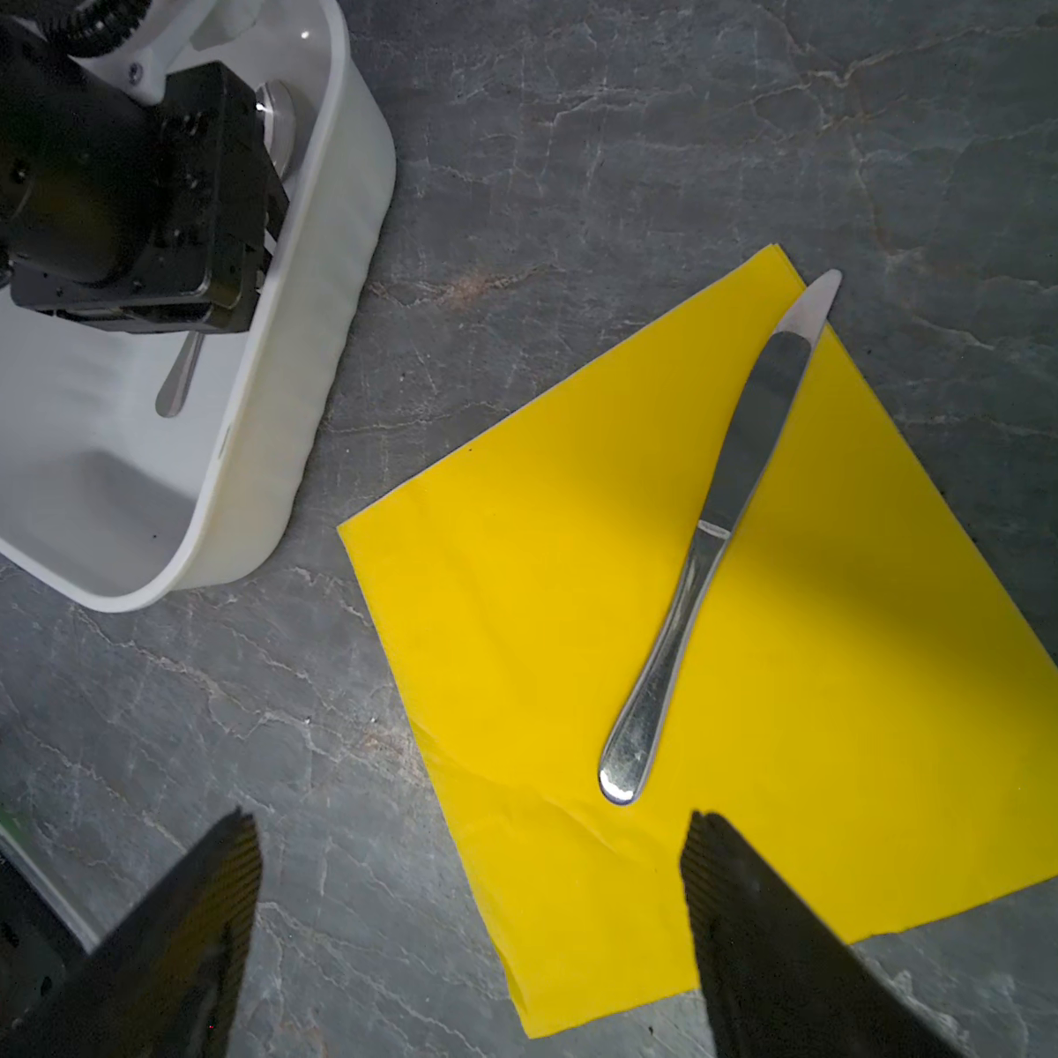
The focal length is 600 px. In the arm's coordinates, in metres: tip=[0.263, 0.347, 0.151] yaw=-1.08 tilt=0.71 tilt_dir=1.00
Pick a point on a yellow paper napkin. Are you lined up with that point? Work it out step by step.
Yellow paper napkin: pixel (880, 729)
Going straight down, the gripper lands at: (602, 706)
Error right in the image: about 0.086 m
Error up in the image: about -0.002 m
Image right, in the arm's axes = (cos(yaw), sin(yaw)) = (cos(-1.08), sin(-1.08)) = (0.471, -0.882)
Image up, in the arm's axes = (-sin(yaw), cos(yaw)) = (0.882, 0.471)
Move = error right * image right + error up * image up = 0.086 * (0.471, -0.882) + (-0.002) * (0.882, 0.471) = (0.039, -0.077) m
Target = tip + move = (0.263, 0.347) + (0.039, -0.077) = (0.302, 0.270) m
Distance to move = sqrt(0.039^2 + (-0.077)^2) = 0.086 m
Lined up (within 0.02 m)? 0.086 >= 0.02, so no
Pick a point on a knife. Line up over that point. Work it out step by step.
Knife: pixel (774, 376)
Going straight down, the gripper lands at: (602, 706)
Error right in the image: about 0.064 m
Error up in the image: about 0.109 m
Image right, in the arm's axes = (cos(yaw), sin(yaw)) = (cos(-1.08), sin(-1.08)) = (0.471, -0.882)
Image up, in the arm's axes = (-sin(yaw), cos(yaw)) = (0.882, 0.471)
Move = error right * image right + error up * image up = 0.064 * (0.471, -0.882) + 0.109 * (0.882, 0.471) = (0.126, -0.005) m
Target = tip + move = (0.263, 0.347) + (0.126, -0.005) = (0.389, 0.342) m
Distance to move = sqrt(0.126^2 + (-0.005)^2) = 0.126 m
Lined up to begin with (within 0.02 m)? 0.126 >= 0.02, so no
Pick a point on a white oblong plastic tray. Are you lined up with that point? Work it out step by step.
White oblong plastic tray: pixel (134, 504)
Going straight down, the gripper lands at: (602, 706)
Error right in the image: about -0.241 m
Error up in the image: about 0.082 m
Image right, in the arm's axes = (cos(yaw), sin(yaw)) = (cos(-1.08), sin(-1.08)) = (0.471, -0.882)
Image up, in the arm's axes = (-sin(yaw), cos(yaw)) = (0.882, 0.471)
Move = error right * image right + error up * image up = -0.241 * (0.471, -0.882) + 0.082 * (0.882, 0.471) = (-0.041, 0.251) m
Target = tip + move = (0.263, 0.347) + (-0.041, 0.251) = (0.222, 0.598) m
Distance to move = sqrt((-0.041)^2 + 0.251^2) = 0.254 m
Lined up (within 0.02 m)? 0.254 >= 0.02, so no
